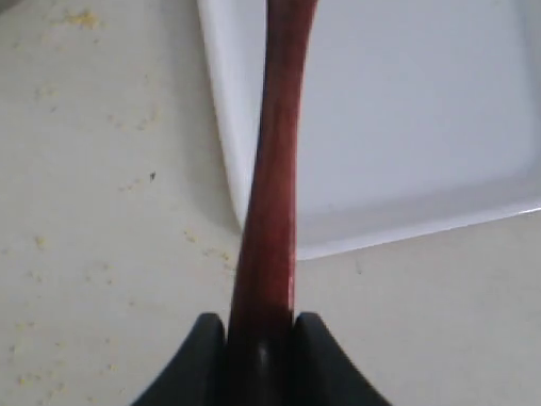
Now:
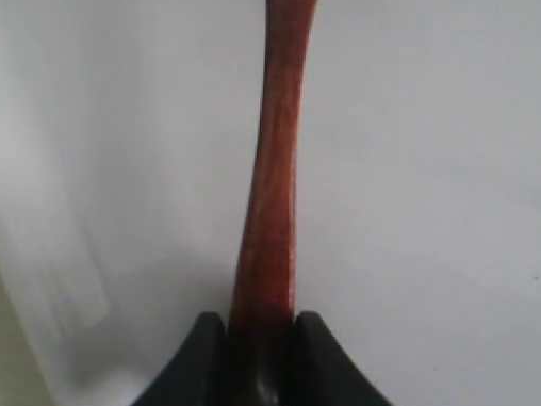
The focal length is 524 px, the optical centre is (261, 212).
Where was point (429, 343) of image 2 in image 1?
[385, 141]
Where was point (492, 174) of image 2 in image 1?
[423, 68]
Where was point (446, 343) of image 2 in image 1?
[393, 143]
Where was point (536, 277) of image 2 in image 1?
[437, 120]
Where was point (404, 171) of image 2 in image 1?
[384, 58]
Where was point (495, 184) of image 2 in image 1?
[424, 73]
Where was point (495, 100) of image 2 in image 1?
[428, 36]
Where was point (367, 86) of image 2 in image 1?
[373, 17]
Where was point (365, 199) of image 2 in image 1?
[365, 67]
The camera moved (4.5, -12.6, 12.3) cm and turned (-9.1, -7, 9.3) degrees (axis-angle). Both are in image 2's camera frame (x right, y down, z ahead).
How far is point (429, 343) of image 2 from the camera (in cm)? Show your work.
In image 1: (385, 141)
Lens distortion: small
Without the rotation = (385, 141) rotated by (9.1, 7, -9.3) degrees = (440, 23)
Disparity in y = 23 − 343 = -320 px
Pixels from centre = 23 − 212 = -189 px
Depth = (focal length × move down − pixels from centre × move ahead) ÷ disparity = (524 × (-12.6) − (-189) × 12.3) ÷ (-320) = (-6602.4 − (-2324.7)) ÷ (-320) = -4277.7 ÷ (-320) = 13.4 cm
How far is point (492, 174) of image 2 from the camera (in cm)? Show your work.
In image 1: (423, 68)
Lens distortion: small
Without the rotation = (423, 68) rotated by (9.1, 7, -9.3) degrees = (473, -69)
Disparity in y = -69 − 174 = -243 px
Pixels from centre = -69 − 212 = -281 px
Depth = (focal length × move down − pixels from centre × move ahead) ÷ disparity = (524 × (-12.6) − (-281) × 12.3) ÷ (-243) = (-6602.4 − (-3456.3)) ÷ (-243) = -3146.1 ÷ (-243) = 12.9 cm
